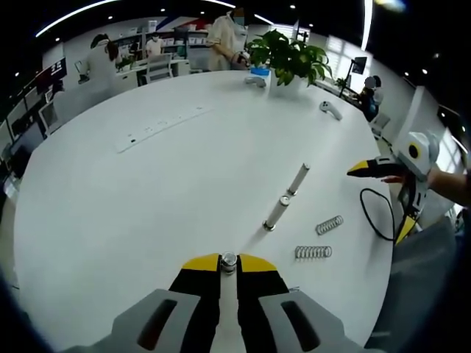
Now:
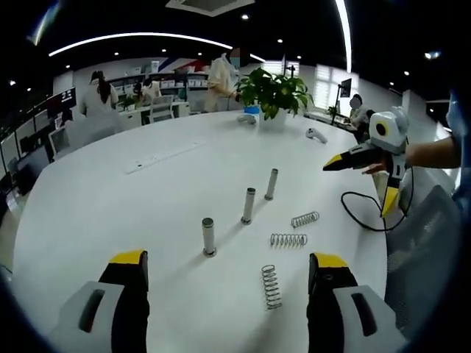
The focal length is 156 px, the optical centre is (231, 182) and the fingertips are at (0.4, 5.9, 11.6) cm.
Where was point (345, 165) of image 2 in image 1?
[369, 174]
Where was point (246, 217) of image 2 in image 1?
[269, 222]
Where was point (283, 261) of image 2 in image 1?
[307, 278]
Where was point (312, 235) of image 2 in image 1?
[335, 245]
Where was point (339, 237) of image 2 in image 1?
[357, 244]
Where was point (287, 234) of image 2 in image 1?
[312, 246]
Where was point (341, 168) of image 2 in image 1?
[364, 176]
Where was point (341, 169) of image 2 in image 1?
[364, 176]
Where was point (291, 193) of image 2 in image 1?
[311, 185]
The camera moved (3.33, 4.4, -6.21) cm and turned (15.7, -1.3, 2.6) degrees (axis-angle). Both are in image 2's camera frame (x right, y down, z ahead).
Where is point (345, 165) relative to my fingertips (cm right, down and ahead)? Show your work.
In image 1: (369, 174)
Lens distortion: too large to triangulate
Depth ~ 24.2 cm
Right of the camera ~ 22.2 cm
Down from the camera ~ -3.3 cm
Offset = (right, down, depth) - fingertips = (22.2, -3.3, 24.2) - (0.4, 5.9, 11.6) = (21.8, -9.2, 12.6) cm
Would closing now pinch that exact spot? no
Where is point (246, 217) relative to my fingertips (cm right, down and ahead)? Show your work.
In image 1: (269, 222)
Lens distortion: small
Without the rotation = (269, 222) rotated by (-15.7, 1.3, -2.6) degrees = (281, 271)
Parallax in y = 271 - 217 = 54 px
Pixels from centre = 271 - 182 = 89 px
Depth = (focal length * move down - pixels from centre * move ahead) / parallax = (156 * 4.4 - 89 * (-6.21)) / 54 = (686.4 - (-552.69)) / 54 = 1239.09 / 54 = 22.9 cm
Right of the camera = (x - centre x) * depth / focal length = (246 - 231) * 22.9 / 156 = 2.2 cm
Down from the camera = (y - centre y) * depth / focal length = (217 - 182) * 22.9 / 156 = 5.1 cm
Offset = (right, down, depth) - fingertips = (2.2, 5.1, 22.9) - (0.4, 5.9, 11.6) = (1.8, -0.8, 11.3) cm
Would closing now pinch that exact spot? no
